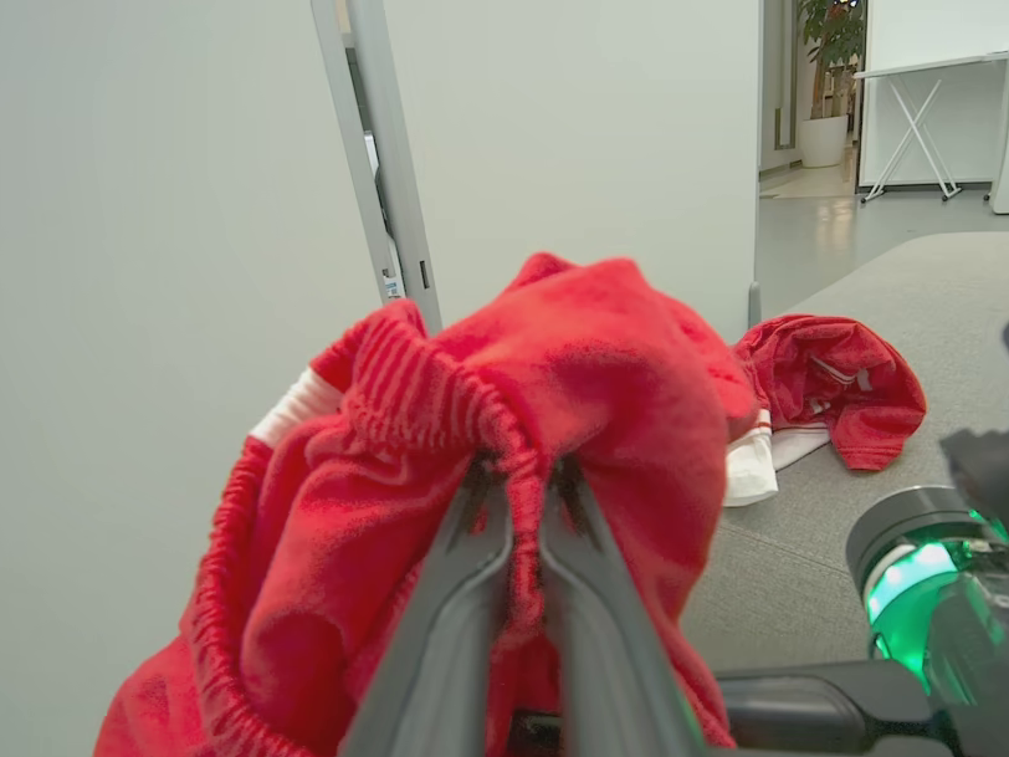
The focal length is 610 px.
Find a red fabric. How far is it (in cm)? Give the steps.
Position in the image: (810, 356)
Edge pixels: (743, 337), (917, 428)
Span in the image = sqrt((917 - 743)^2 + (428 - 337)^2) = 196 px
True span ≈ 14.6 cm
Distance from the camera = focal length * true span / span in the image = 610 * 14.6 / 196 = 45.4 cm
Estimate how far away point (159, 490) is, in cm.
59.5
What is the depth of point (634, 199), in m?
1.052
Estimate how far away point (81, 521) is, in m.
0.550
